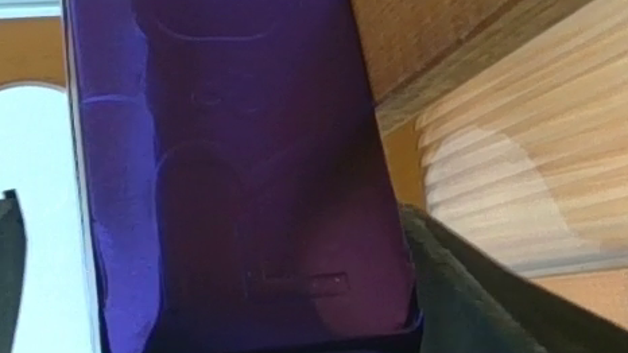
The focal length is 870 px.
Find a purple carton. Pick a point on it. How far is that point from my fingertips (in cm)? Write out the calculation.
Where the fingertips would meet: at (195, 220), depth: about 14.9 cm
Purple carton: at (255, 275), depth: about 10.3 cm
Forward = object depth - fingertip depth = 10.3 - 14.9 = -4.6 cm
Right of the fingertips: about 0.7 cm
Down from the fingertips: about 0.1 cm
Distance = sqrt(forward^2 + right^2 + down^2) = sqrt((-4.6)^2 + 0.7^2 + 0.1^2) = 4.7 cm
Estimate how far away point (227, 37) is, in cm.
11.6
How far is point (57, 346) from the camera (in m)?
0.854
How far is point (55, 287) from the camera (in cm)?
86.2
